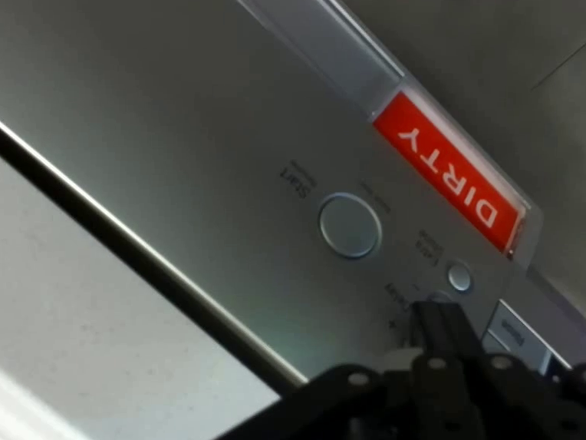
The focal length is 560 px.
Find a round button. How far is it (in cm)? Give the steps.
Location: (347, 219)
Edges: (325, 202), (372, 249)
Apparent span = sqrt((372 - 325)^2 + (249 - 202)^2) = 66 px
Actual span ≈ 2.1 cm
Distance = focal length * actual span / apparent span = 560 * 2.1 / 66 = 17.8 cm
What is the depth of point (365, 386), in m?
0.117
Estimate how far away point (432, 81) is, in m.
0.853
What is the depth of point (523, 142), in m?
0.868
